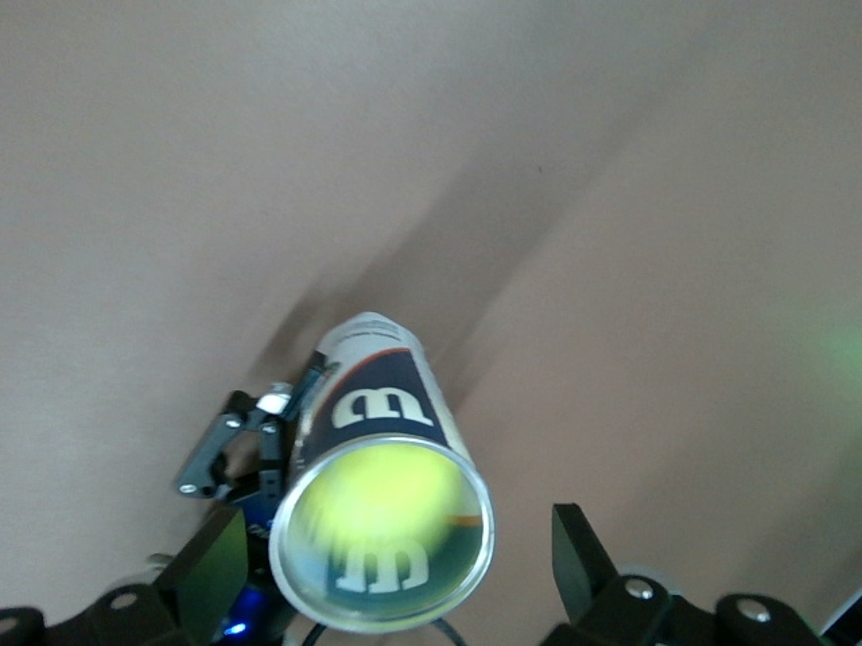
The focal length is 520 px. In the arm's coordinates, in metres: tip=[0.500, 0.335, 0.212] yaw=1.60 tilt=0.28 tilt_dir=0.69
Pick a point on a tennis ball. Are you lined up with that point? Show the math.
Tennis ball: pixel (384, 494)
Going straight down, the gripper lands at: (391, 472)
Gap right in the image: about -0.003 m
Gap up in the image: about -0.009 m
Image right, in the arm's axes = (cos(yaw), sin(yaw)) = (cos(1.60), sin(1.60)) = (-0.029, 1.000)
Image up, in the arm's axes = (-sin(yaw), cos(yaw)) = (-1.000, -0.029)
Move = gap right * image right + gap up * image up = -0.003 * (-0.029, 1.000) + (-0.009) * (-1.000, -0.029) = (0.009, -0.003) m
New position = tip + move = (0.500, 0.335) + (0.009, -0.003) = (0.509, 0.332) m
Distance to move = sqrt(0.009^2 + (-0.003)^2) = 0.009 m
Lined up (within 0.02 m)? 0.009 < 0.02, so yes
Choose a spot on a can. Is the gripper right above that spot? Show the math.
Can: pixel (360, 579)
Going straight down, the gripper lands at: (391, 472)
Gap right in the image: about -0.014 m
Gap up in the image: about -0.035 m
Image right, in the arm's axes = (cos(yaw), sin(yaw)) = (cos(1.60), sin(1.60)) = (-0.029, 1.000)
Image up, in the arm's axes = (-sin(yaw), cos(yaw)) = (-1.000, -0.029)
Move = gap right * image right + gap up * image up = -0.014 * (-0.029, 1.000) + (-0.035) * (-1.000, -0.029) = (0.035, -0.013) m
New position = tip + move = (0.500, 0.335) + (0.035, -0.013) = (0.535, 0.322) m
Distance to move = sqrt(0.035^2 + (-0.013)^2) = 0.037 m
Lined up (within 0.02 m)? 0.037 >= 0.02, so no
